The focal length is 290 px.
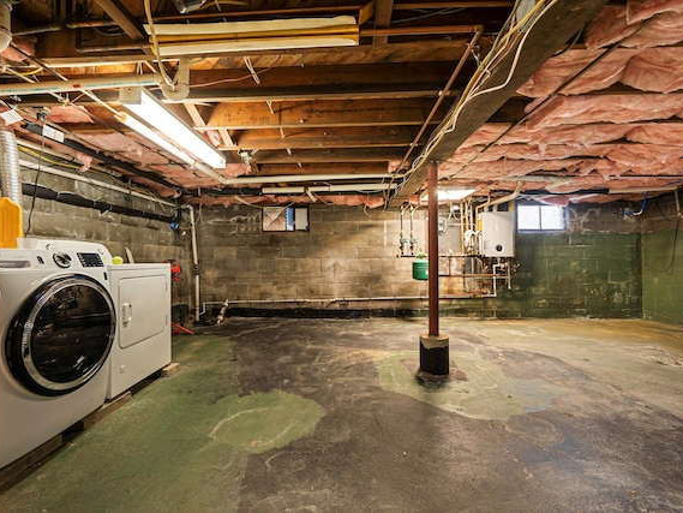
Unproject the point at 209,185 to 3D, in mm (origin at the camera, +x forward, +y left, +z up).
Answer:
(4174, 1948, 1041)

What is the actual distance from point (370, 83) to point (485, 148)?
1.46m

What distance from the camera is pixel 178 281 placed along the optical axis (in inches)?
181

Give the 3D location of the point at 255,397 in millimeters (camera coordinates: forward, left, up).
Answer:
(2241, 683, -1100)

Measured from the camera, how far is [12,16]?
139 centimetres

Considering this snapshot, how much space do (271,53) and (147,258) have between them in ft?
12.0

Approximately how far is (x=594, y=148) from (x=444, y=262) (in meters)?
2.65

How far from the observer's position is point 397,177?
3670 millimetres

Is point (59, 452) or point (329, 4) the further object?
point (59, 452)

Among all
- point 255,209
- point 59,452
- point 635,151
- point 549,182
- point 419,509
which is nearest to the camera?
point 419,509

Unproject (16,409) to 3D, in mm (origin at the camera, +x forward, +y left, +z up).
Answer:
(1361, 1591, -744)

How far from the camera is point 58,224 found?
9.37 ft

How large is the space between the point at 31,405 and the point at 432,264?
9.47 ft

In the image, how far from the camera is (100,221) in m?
3.35

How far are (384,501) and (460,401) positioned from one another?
1115mm

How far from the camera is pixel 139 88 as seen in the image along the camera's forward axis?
5.45ft

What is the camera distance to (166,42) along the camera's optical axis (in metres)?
1.33

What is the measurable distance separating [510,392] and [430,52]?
2529mm

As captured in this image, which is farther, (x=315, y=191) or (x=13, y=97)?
(x=315, y=191)

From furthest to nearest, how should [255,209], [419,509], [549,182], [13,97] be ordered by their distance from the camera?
1. [255,209]
2. [549,182]
3. [13,97]
4. [419,509]

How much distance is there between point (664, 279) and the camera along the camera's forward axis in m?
4.86

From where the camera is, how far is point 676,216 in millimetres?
4652
